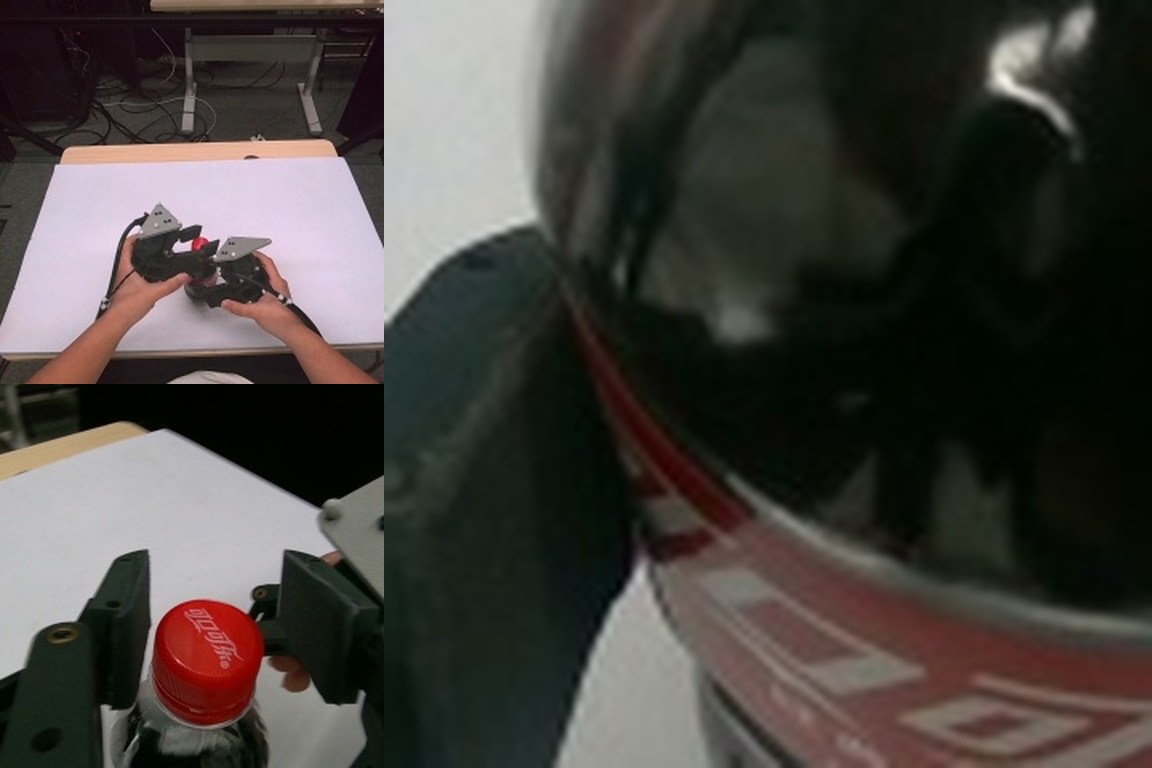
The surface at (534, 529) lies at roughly 8.8 cm from the camera.
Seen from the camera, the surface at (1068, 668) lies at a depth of 7.4 cm.
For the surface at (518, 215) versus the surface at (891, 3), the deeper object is the surface at (518, 215).
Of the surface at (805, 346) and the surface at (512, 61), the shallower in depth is the surface at (805, 346).
